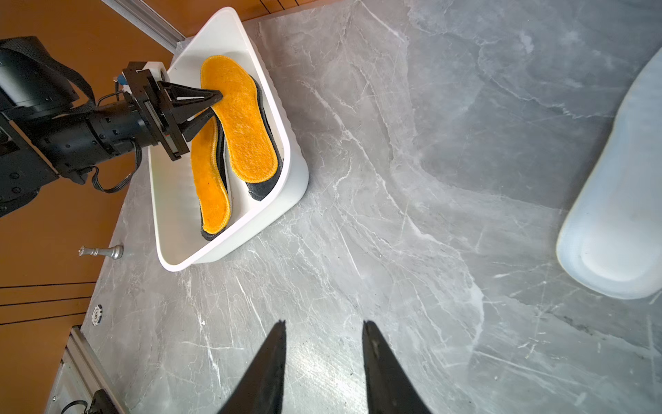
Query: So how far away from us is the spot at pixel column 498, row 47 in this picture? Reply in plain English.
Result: The z-distance from the camera to the spot at pixel column 498, row 47 is 24.1 cm.
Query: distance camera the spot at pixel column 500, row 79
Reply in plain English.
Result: Looking through the camera, the spot at pixel column 500, row 79 is about 23.4 cm away.
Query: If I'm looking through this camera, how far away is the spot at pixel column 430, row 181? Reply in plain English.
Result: The camera is separated from the spot at pixel column 430, row 181 by 24.7 cm.
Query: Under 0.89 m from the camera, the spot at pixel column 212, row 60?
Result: yes
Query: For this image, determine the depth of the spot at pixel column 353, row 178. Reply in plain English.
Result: The camera is separated from the spot at pixel column 353, row 178 by 28.9 cm.
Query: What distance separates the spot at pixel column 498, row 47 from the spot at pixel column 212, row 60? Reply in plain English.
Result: The distance from the spot at pixel column 498, row 47 to the spot at pixel column 212, row 60 is 38.8 cm.
